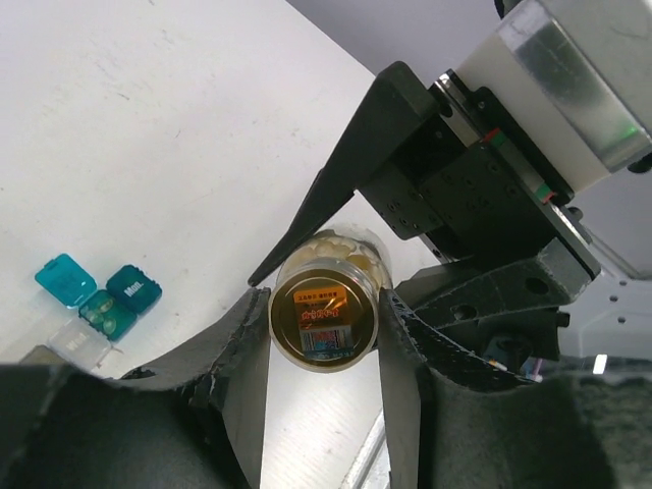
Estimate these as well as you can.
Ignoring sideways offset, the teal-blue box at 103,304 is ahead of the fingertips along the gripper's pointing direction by 89 mm.
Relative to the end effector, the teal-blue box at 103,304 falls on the left.
